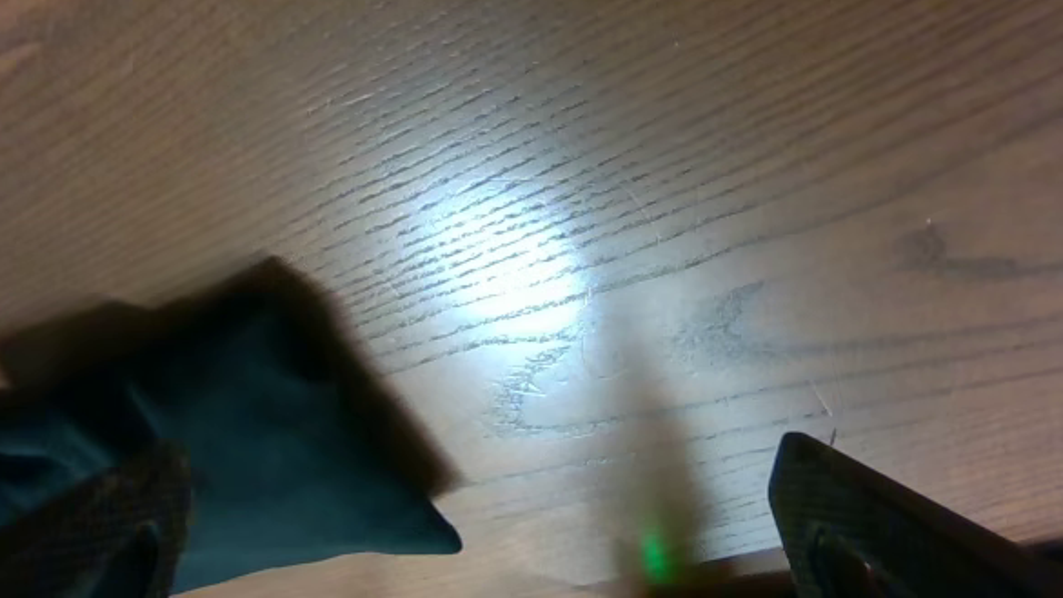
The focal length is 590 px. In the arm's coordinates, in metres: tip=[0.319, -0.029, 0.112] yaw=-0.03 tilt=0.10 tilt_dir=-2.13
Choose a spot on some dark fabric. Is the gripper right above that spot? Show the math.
Dark fabric: at (224, 389)
Where the gripper would land: (497, 189)
Offset right in the image ≈ -0.102 m
Offset up in the image ≈ -0.075 m
Image right, in the arm's axes = (cos(yaw), sin(yaw)) = (cos(-0.03), sin(-0.03)) = (1.000, -0.030)
Image up, in the arm's axes = (-sin(yaw), cos(yaw)) = (0.030, 1.000)
Move = offset right · image right + offset up · image up = -0.102 · (1.000, -0.030) + (-0.075) · (0.030, 1.000) = (-0.104, -0.072) m
New position = tip + move = (0.319, -0.029) + (-0.104, -0.072) = (0.215, -0.101) m
Distance to move = √((-0.104)² + (-0.072)²) = 0.126 m
Lined up (within 0.02 m)? 0.126 ≥ 0.02, so no
